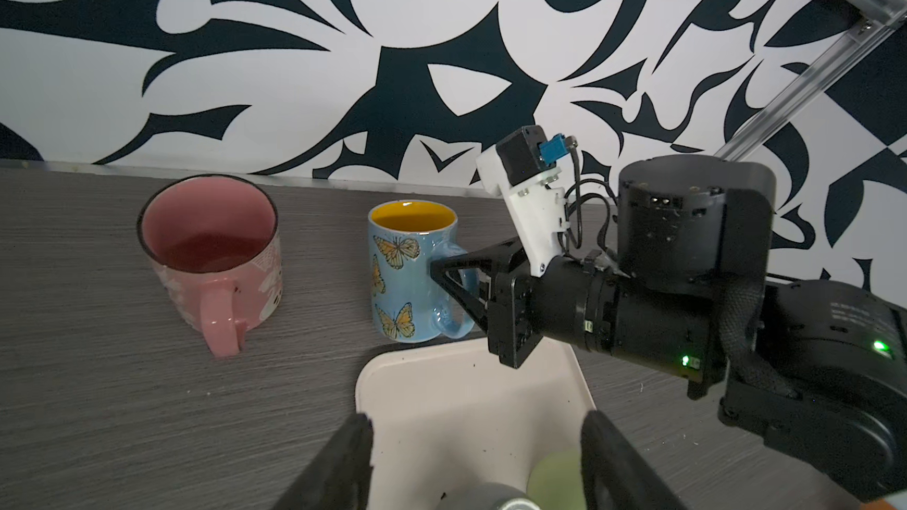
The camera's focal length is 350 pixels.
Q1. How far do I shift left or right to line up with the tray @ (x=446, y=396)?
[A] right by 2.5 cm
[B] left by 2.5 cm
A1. [B]

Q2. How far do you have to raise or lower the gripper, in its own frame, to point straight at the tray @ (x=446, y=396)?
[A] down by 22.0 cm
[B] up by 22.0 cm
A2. [A]

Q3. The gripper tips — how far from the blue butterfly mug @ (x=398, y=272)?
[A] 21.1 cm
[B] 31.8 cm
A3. [A]

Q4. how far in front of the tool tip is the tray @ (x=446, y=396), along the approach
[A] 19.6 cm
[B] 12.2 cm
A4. [A]

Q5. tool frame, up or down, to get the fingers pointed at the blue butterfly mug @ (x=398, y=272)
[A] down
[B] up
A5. [A]

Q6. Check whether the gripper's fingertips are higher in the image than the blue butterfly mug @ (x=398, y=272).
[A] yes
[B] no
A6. [B]

